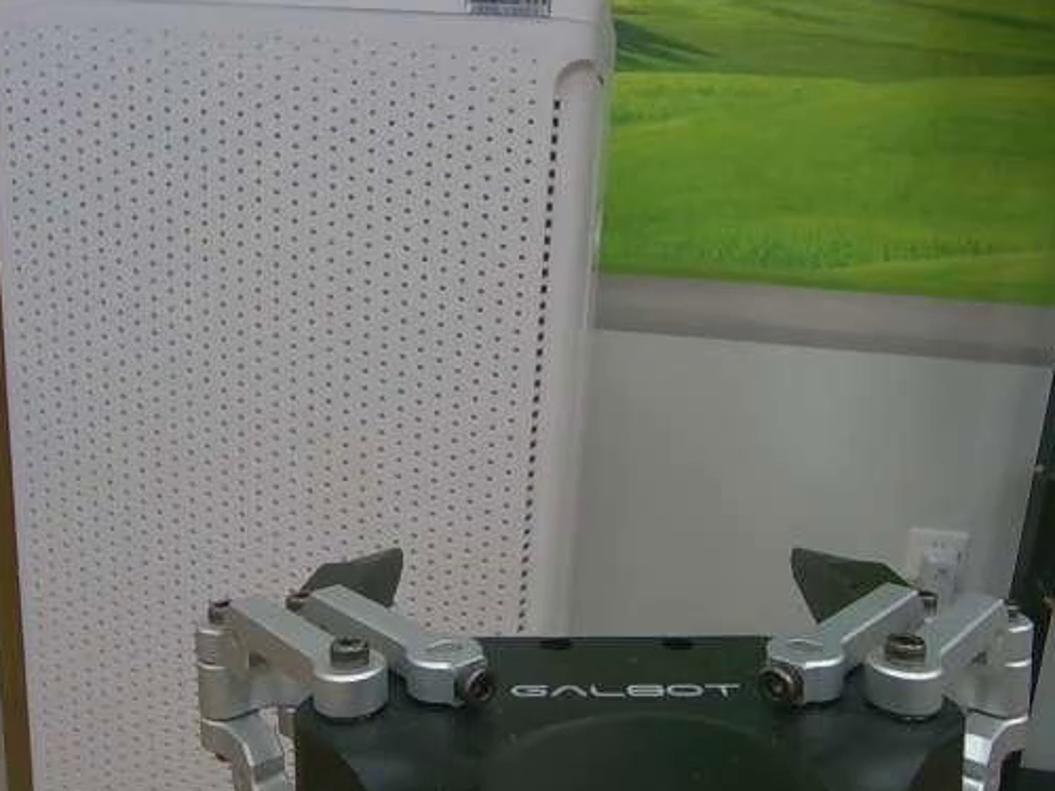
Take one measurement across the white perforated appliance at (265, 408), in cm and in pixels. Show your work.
Real span ≈ 55.8 cm
Edge pixels: (11, 408), (577, 408)
Apparent span = 577 − 11 = 566 px
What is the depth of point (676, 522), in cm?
129.5
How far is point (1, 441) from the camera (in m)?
0.879
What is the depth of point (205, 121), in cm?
72.7
